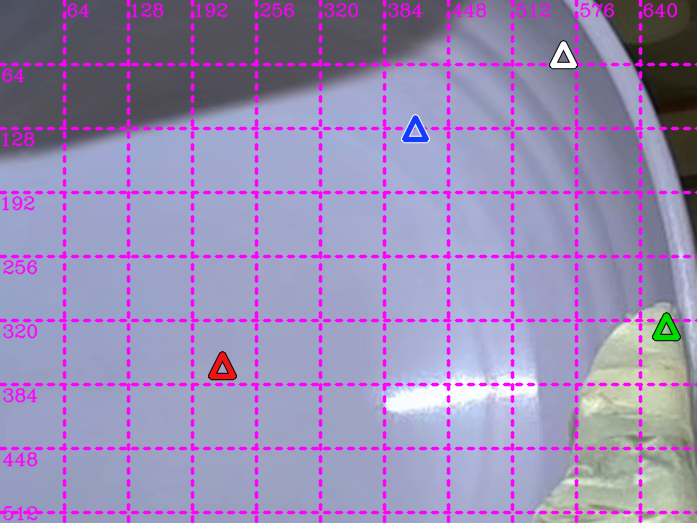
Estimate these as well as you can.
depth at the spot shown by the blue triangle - 0.174 metres
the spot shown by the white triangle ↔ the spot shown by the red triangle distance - 0.080 metres
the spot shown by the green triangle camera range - 0.115 metres
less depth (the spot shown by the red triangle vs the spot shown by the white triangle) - the spot shown by the white triangle
